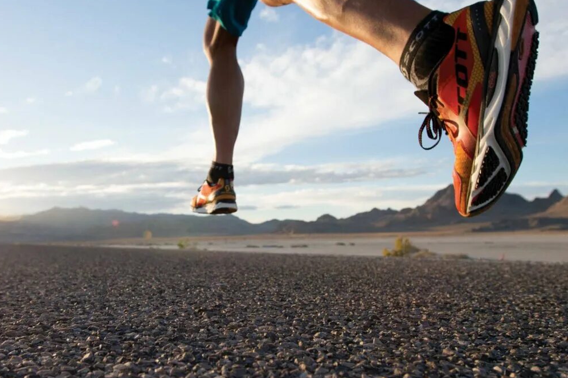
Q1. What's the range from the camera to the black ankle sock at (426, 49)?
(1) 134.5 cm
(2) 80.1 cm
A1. 2

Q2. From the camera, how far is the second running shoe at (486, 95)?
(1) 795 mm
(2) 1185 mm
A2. 1

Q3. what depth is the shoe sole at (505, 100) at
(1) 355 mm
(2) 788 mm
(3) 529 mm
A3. 2

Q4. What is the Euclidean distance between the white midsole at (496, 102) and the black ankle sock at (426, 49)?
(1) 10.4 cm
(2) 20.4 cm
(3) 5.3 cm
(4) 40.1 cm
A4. 1

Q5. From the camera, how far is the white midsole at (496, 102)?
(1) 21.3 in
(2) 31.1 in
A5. 2

